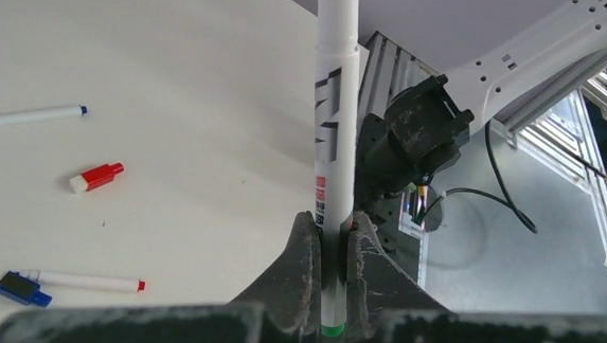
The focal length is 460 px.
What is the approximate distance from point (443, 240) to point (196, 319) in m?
0.562

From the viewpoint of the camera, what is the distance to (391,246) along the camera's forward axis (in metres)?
0.508

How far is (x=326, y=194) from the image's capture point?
4.48 inches

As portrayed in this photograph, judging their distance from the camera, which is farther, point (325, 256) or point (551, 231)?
point (551, 231)

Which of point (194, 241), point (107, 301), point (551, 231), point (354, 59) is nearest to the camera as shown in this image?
point (354, 59)

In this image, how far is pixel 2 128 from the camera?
38.8 cm

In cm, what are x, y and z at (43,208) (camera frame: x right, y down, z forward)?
(-20.0, 2.8, 36.9)

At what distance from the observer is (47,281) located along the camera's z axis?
13.39 inches

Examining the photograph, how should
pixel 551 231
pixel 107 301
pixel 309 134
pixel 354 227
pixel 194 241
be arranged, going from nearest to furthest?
1. pixel 354 227
2. pixel 107 301
3. pixel 194 241
4. pixel 309 134
5. pixel 551 231

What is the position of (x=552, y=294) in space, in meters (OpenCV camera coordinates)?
(0.348, 0.173, 0.606)

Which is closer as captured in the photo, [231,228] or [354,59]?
[354,59]

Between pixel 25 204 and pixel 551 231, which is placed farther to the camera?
pixel 551 231

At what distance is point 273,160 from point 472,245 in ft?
0.947

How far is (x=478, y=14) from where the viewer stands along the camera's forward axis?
70.2 centimetres

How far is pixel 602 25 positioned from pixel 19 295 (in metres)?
0.525

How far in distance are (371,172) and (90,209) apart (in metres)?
0.286

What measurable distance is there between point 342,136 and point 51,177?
351mm

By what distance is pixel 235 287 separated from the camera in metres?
0.406

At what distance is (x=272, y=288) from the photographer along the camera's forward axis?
86mm

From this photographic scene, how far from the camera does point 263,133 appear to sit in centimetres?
52.1

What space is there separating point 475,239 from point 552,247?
0.175 meters

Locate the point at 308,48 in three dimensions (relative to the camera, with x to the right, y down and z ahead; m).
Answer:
(0.009, -0.177, 0.653)

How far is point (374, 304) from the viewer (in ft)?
0.248
